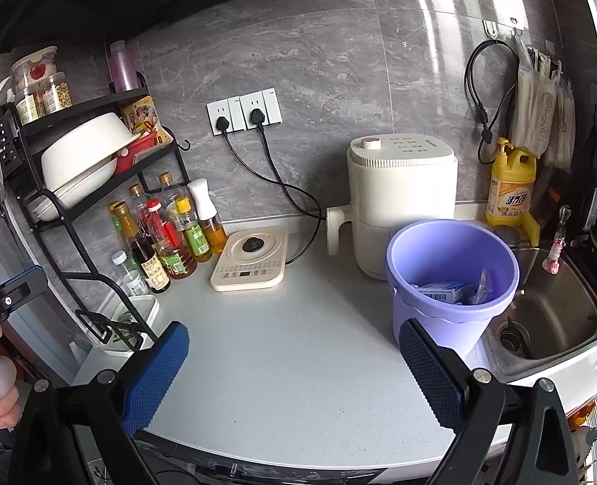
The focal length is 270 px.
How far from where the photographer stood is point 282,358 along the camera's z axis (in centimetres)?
41.4

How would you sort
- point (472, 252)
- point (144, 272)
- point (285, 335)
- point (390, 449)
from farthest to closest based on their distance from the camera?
point (144, 272)
point (285, 335)
point (472, 252)
point (390, 449)

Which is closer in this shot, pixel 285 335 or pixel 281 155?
pixel 285 335

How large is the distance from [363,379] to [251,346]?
0.666 feet

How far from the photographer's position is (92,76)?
0.433m

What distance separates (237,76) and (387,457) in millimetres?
760

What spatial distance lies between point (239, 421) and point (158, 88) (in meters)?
0.747

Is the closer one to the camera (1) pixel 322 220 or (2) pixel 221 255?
(2) pixel 221 255

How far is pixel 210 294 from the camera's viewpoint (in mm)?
577

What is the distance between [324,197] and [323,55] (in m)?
0.356

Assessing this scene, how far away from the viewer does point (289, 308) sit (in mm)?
505

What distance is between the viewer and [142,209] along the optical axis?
600 millimetres

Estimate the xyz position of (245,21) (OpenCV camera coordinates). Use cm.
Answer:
(-11.6, -49.9, 43.5)

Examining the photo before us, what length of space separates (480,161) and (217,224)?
69.5cm

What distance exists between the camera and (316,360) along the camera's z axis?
15.76 inches

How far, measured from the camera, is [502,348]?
1.055 ft

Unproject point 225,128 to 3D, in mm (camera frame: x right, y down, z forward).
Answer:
(-173, -272, 578)

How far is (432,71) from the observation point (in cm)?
45.6

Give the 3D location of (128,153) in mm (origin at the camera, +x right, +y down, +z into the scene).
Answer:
(-341, -180, 434)

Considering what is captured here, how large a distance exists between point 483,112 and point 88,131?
805 millimetres

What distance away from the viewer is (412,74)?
469mm

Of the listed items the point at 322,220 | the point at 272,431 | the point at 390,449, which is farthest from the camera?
the point at 322,220

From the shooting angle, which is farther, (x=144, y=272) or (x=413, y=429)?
(x=144, y=272)
